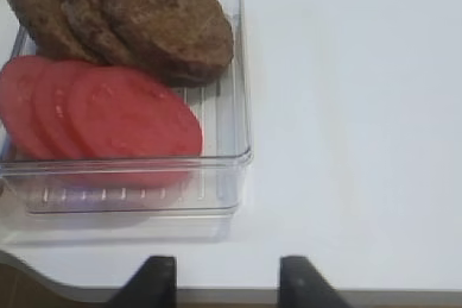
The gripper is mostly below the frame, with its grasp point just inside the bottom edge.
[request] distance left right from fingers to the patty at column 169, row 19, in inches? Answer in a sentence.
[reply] The left-right offset of the patty at column 169, row 19 with respect to the end effector is 1.4 in left.
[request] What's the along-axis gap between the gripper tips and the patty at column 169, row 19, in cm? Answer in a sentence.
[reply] The patty at column 169, row 19 lies ahead of the gripper tips, along the gripper axis, by 27.2 cm.
